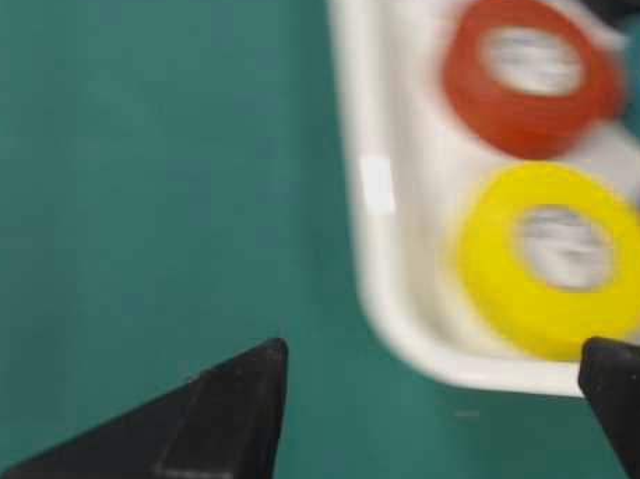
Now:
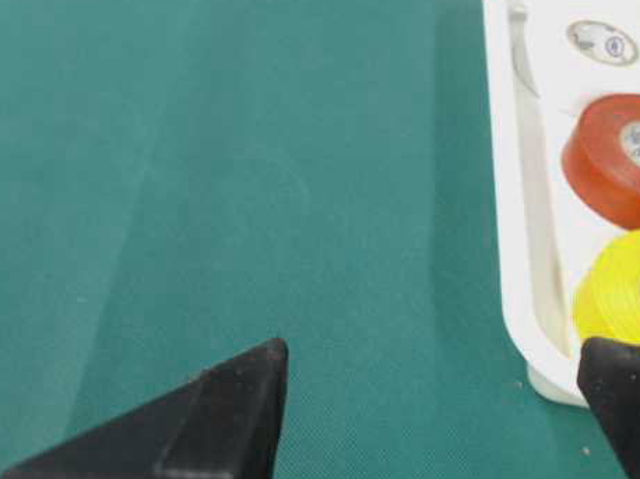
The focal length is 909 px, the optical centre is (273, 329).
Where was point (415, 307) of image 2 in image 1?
[282, 276]
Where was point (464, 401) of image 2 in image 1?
[338, 378]
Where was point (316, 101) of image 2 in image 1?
[159, 31]
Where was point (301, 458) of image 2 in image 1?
hidden
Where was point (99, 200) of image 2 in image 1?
out of view
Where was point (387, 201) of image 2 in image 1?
[246, 150]
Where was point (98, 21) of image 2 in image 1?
out of view
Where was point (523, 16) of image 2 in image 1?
out of view
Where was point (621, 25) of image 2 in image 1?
out of view
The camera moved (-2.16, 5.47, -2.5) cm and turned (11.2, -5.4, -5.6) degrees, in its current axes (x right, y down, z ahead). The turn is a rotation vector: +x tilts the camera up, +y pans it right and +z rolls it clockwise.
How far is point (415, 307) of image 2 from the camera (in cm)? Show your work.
Same point in image 1: (282, 276)
Lens distortion: small
With the camera's turn undone = (282, 276) rotated by (-11.2, 5.4, 5.6) degrees = (365, 460)
Shift in y = 460 - 307 = 153 px
Pixels from centre = 460 - 329 = 131 px
Depth = (focal length * move down - pixels from centre * move ahead) / shift = (909 * 5.47 - 131 * (-2.5)) / 153 = (4972.23 - (-327.5)) / 153 = 5299.73 / 153 = 34.6 cm
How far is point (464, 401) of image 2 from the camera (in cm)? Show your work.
Same point in image 1: (338, 378)
Lens distortion: small
With the camera's turn undone = (338, 378) rotated by (-11.2, 5.4, 5.6) degrees = (414, 573)
Shift in y = 573 - 401 = 172 px
Pixels from centre = 573 - 329 = 244 px
Depth = (focal length * move down - pixels from centre * move ahead) / shift = (909 * 5.47 - 244 * (-2.5)) / 172 = (4972.23 - (-610)) / 172 = 5582.23 / 172 = 32.5 cm
